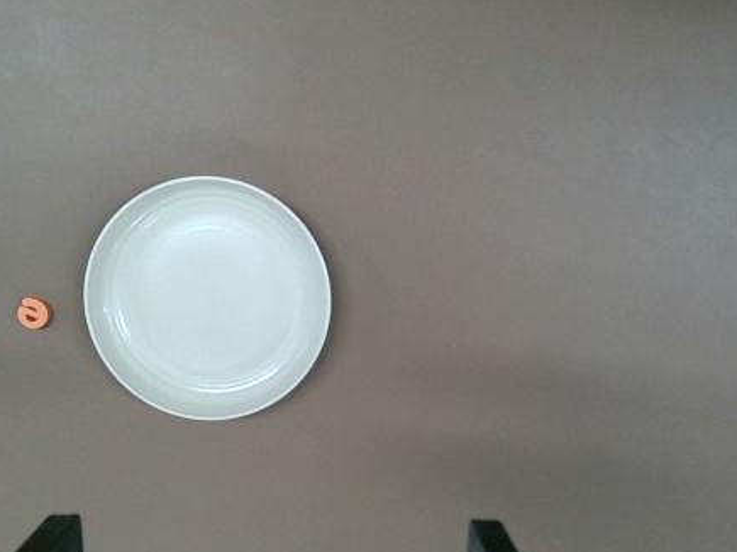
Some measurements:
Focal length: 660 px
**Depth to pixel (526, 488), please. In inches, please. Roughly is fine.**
23 in, roughly.

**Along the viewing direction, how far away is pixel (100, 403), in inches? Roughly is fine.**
About 22 in from the camera.

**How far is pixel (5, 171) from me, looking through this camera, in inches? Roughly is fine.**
I'd estimate 20 in.

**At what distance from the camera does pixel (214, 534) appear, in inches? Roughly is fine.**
Pixel (214, 534) sits about 22 in away.

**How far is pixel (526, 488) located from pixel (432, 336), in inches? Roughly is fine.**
Best guess: 6 in.

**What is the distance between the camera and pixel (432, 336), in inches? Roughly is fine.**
It's 22 in away.

